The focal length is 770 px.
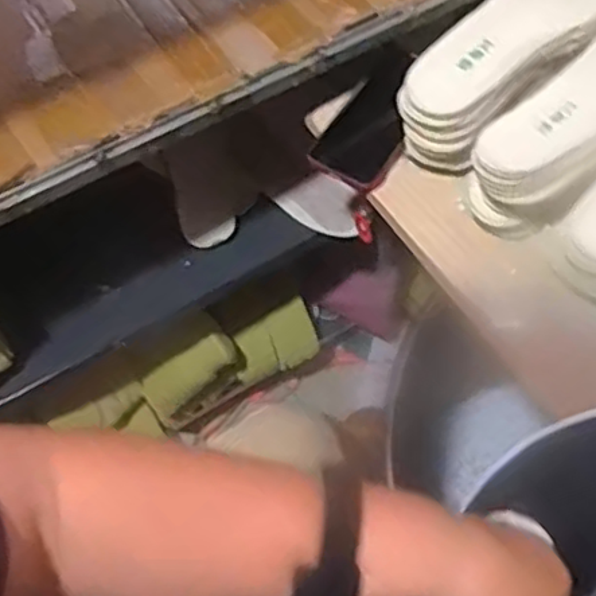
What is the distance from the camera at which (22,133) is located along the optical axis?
0.650 m

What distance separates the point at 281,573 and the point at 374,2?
1.737ft

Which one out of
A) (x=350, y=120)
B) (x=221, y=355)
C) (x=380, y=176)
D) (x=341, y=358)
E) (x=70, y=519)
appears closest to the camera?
(x=70, y=519)

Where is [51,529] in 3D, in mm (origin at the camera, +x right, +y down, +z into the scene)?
(-113, 106, 356)

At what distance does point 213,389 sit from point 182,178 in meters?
0.358

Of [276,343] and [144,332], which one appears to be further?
[276,343]

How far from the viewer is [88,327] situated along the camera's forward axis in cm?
91.0

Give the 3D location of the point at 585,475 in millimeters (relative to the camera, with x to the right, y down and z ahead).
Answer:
(217, 134, 578)

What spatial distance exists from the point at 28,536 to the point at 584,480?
0.406 m

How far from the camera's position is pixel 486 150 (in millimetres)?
630

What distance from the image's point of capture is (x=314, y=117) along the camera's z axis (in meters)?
0.770

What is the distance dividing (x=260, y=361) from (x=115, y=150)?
22.40 inches

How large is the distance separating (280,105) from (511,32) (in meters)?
0.321

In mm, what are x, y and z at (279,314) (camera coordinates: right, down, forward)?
(-28, 24, 1142)

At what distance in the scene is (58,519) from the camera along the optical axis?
1.174 ft

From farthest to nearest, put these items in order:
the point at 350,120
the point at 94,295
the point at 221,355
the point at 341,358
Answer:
the point at 341,358 → the point at 221,355 → the point at 94,295 → the point at 350,120

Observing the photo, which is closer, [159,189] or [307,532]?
[307,532]

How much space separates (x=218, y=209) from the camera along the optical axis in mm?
946

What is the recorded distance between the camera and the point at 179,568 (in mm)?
365

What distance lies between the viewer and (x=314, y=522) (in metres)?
0.391

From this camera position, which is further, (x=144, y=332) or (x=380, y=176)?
(x=144, y=332)

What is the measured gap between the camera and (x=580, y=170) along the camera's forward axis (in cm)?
62.4

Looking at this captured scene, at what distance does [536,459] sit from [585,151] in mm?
253
